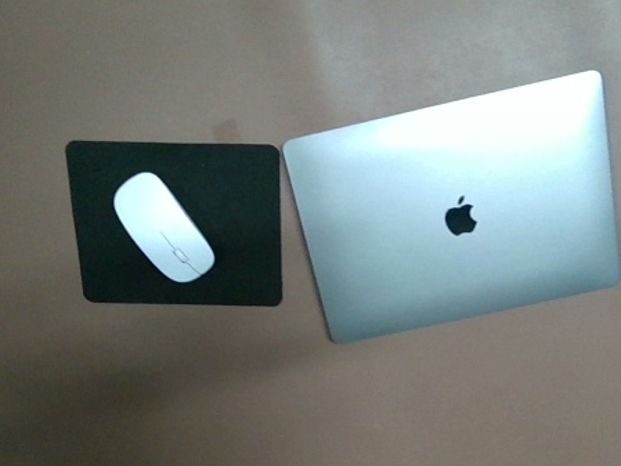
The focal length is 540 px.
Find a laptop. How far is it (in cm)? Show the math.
Location: (469, 208)
Edge pixels: (307, 245), (610, 176)
Apparent size = sqrt((610 - 307)**2 + (245 - 176)**2) = 311 px
Actual size ~ 30.4 cm
Depth = focal length * actual size / apparent size = 540 * 30.4 / 311 = 52.8 cm
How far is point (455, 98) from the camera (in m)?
0.50
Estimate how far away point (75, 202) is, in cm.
52.5
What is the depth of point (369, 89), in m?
0.50
